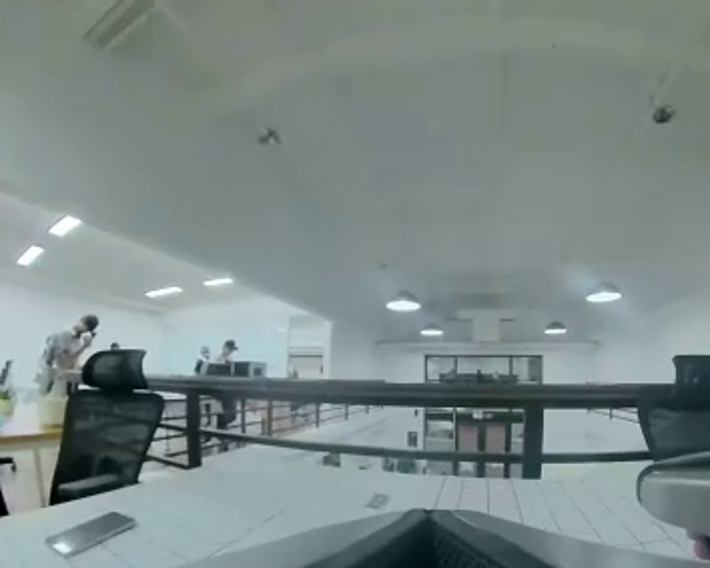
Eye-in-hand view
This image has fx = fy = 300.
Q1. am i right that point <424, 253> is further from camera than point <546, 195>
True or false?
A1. true

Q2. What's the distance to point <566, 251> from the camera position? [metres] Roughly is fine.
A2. 4.3 m

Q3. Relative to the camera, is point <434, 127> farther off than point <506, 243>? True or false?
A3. false

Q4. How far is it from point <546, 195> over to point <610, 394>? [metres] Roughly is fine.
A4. 3.6 m

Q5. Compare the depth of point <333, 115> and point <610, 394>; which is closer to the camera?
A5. point <610, 394>

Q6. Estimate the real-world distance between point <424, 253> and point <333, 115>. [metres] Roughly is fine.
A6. 2.9 m

